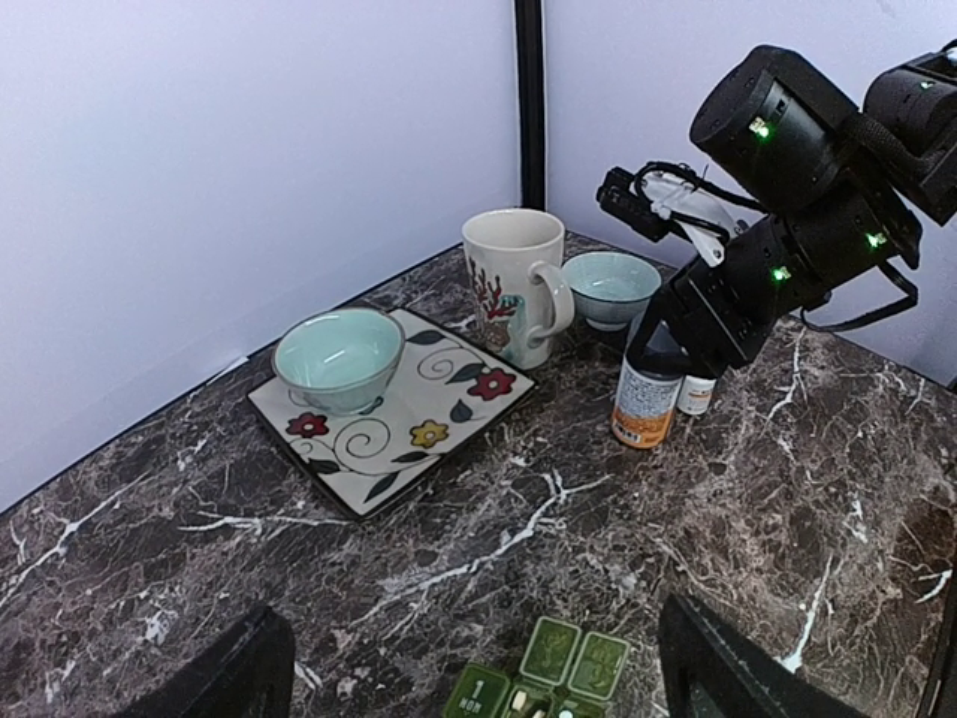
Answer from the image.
Query: If the image were flipped top-to-bottom, would the small white bottle near (696,392) lie to the right or left of the mug?
Result: right
Query: If the image were spun half a turn in its own plane, would the small white bottle near (696,392) lie to the left or right of the mug?
Result: left
